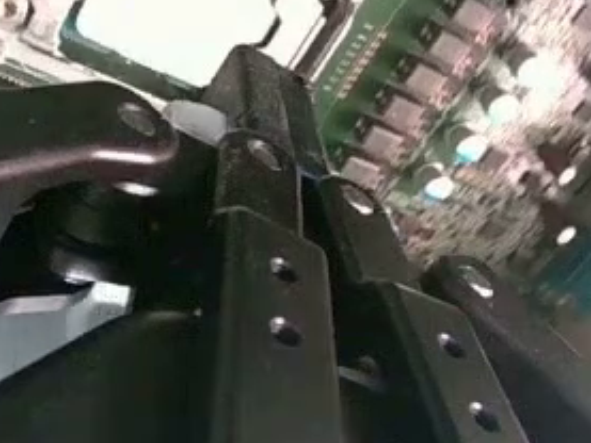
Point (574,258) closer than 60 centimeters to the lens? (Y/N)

Y.

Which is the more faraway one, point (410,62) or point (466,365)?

Point (410,62).

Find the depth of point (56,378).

7.4 centimeters.

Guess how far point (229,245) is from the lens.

9.3 centimeters.

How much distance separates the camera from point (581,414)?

10.5 centimeters.

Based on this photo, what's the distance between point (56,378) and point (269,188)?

4.8 centimeters.

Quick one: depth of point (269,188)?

11.5 centimeters.

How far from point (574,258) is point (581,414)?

18.1 centimeters.

